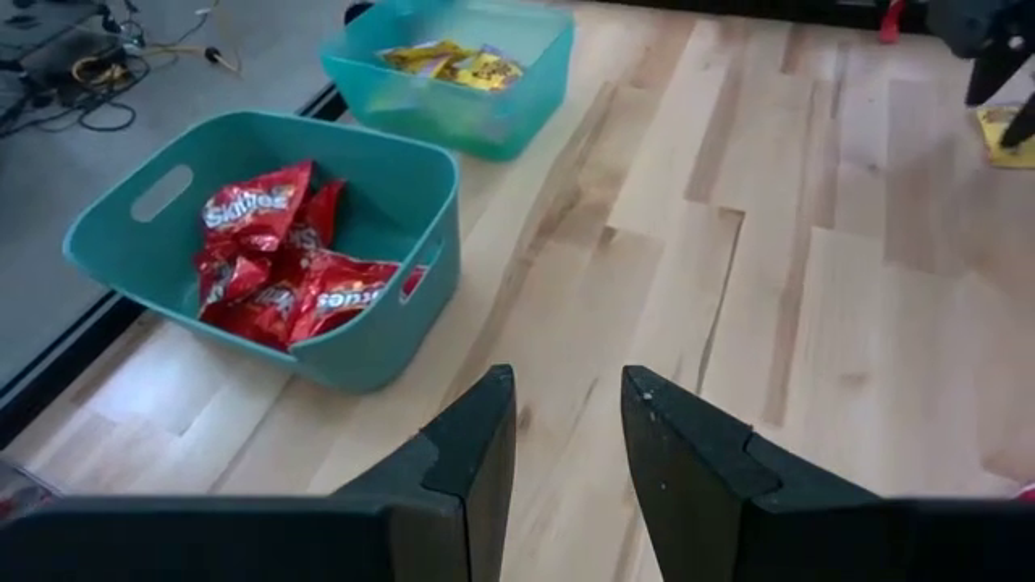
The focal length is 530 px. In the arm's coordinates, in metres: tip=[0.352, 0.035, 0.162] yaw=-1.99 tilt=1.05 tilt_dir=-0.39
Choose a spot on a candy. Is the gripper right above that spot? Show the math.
Candy: pixel (249, 210)
Going straight down, the gripper lands at: (569, 575)
Offset right in the picture: about -0.193 m
Offset up in the picture: about 0.202 m
Picture right, in the arm's axes = (cos(yaw), sin(yaw)) = (cos(-1.99), sin(-1.99)) = (-0.407, -0.913)
Picture up, in the arm's axes = (-sin(yaw), cos(yaw)) = (0.913, -0.407)
Move = offset right * picture right + offset up * picture up = -0.193 * (-0.407, -0.913) + 0.202 * (0.913, -0.407) = (0.263, 0.094) m
Goal = tip + move = (0.352, 0.035) + (0.263, 0.094) = (0.615, 0.129) m
Distance to move = sqrt(0.263^2 + 0.094^2) = 0.279 m
Lined up (within 0.02 m)? 0.279 >= 0.02, so no
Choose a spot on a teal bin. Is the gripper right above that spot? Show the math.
Teal bin: pixel (397, 223)
Going straight down, the gripper lands at: (569, 575)
Offset right in the picture: about -0.107 m
Offset up in the picture: about 0.217 m
Picture right, in the arm's axes = (cos(yaw), sin(yaw)) = (cos(-1.99), sin(-1.99)) = (-0.407, -0.913)
Picture up, in the arm's axes = (-sin(yaw), cos(yaw)) = (0.913, -0.407)
Move = offset right * picture right + offset up * picture up = -0.107 * (-0.407, -0.913) + 0.217 * (0.913, -0.407) = (0.242, 0.009) m
Goal = tip + move = (0.352, 0.035) + (0.242, 0.009) = (0.594, 0.044) m
Distance to move = sqrt(0.242^2 + 0.009^2) = 0.242 m
Lined up (within 0.02 m)? 0.242 >= 0.02, so no
